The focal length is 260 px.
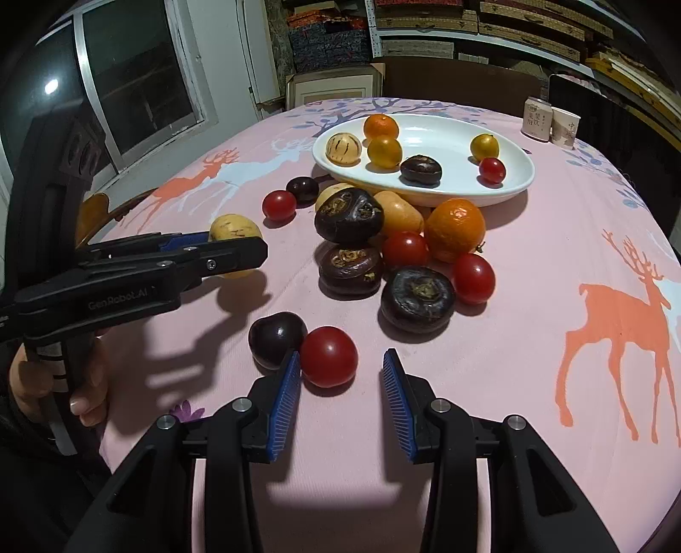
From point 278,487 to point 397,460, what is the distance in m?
0.060

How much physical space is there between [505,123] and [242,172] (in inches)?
21.99

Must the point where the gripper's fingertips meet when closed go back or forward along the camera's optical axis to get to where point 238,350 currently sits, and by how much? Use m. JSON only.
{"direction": "forward", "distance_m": 0.023}

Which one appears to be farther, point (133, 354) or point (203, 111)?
point (203, 111)

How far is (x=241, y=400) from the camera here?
0.078 metres

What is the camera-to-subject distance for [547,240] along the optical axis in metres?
0.182

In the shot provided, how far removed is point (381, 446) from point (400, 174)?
9.77 inches

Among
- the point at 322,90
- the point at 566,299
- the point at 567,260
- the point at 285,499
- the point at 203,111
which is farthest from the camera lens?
the point at 322,90

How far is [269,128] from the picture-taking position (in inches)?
18.57

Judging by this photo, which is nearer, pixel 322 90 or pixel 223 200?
pixel 223 200

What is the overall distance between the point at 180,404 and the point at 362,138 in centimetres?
37.3

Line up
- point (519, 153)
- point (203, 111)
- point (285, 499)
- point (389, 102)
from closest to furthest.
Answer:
1. point (285, 499)
2. point (519, 153)
3. point (389, 102)
4. point (203, 111)

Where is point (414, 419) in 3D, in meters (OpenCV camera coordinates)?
(0.022, 0.039, 0.070)

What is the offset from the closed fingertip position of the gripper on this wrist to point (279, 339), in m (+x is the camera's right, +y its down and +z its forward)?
(-0.033, -0.012, -0.001)

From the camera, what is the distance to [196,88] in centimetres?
94.7

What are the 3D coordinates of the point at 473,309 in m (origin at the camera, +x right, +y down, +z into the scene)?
(0.083, 0.012, 0.152)

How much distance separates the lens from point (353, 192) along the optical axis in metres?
0.168

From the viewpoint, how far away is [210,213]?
0.876 feet

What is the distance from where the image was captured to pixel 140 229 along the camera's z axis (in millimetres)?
272

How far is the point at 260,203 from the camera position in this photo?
0.268 metres

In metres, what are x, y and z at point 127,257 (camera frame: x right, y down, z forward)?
(-0.096, -0.014, 0.087)

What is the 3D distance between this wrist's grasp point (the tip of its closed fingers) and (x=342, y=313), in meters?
0.040

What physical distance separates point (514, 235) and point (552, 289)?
62mm

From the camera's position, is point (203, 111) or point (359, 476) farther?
point (203, 111)

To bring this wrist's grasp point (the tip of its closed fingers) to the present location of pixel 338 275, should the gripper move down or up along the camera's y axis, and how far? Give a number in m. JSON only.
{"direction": "up", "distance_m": 0.046}

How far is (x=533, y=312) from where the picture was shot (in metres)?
0.141

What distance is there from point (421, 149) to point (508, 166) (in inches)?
4.61
